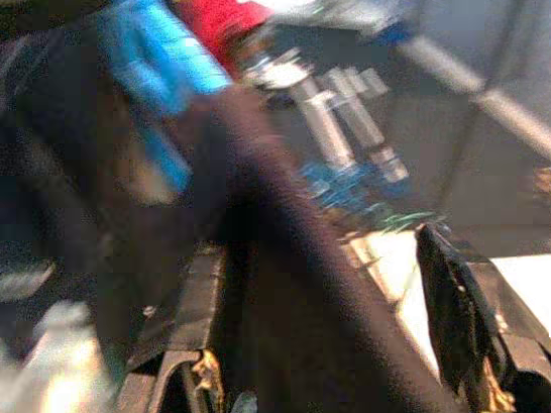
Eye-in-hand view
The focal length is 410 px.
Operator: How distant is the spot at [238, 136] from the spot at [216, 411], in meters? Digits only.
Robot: 0.052
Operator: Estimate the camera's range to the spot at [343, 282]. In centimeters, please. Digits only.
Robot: 7.8
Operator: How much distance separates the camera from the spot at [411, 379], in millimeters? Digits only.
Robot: 70
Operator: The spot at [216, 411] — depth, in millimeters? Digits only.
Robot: 69
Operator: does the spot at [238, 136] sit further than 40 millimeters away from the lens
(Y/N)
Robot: Y
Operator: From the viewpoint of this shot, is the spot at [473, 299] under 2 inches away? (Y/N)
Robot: N
